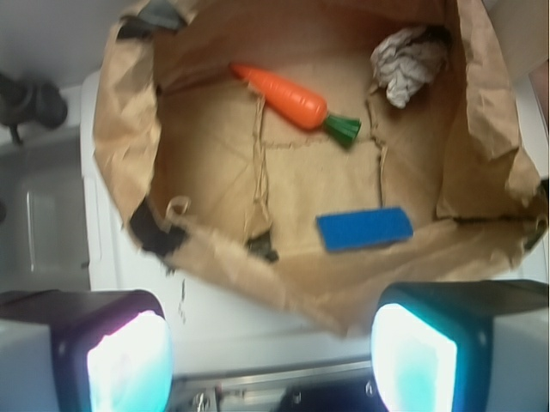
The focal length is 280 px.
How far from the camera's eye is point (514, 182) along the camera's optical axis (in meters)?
0.135

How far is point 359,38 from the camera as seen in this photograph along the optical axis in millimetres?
246

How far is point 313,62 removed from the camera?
25.9 cm

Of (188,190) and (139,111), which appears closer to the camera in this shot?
(139,111)

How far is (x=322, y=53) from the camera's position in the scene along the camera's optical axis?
0.840 ft

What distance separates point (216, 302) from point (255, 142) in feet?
0.477

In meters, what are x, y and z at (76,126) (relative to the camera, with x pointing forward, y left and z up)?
(0.280, 0.190, 0.086)

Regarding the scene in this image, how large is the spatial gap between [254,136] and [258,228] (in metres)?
0.083

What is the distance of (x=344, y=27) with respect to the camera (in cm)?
23.8

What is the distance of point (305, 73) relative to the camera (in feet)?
0.856

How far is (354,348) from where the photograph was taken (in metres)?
0.237

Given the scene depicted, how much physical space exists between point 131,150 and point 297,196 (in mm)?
145

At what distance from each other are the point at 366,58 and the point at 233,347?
0.288 metres

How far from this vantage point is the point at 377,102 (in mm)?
252

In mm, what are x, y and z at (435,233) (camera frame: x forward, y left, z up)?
(215, -135, -18)

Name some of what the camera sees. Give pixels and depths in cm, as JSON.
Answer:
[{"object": "white paper", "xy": [406, 62], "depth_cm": 21.0}]

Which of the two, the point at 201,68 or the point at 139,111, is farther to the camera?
the point at 201,68
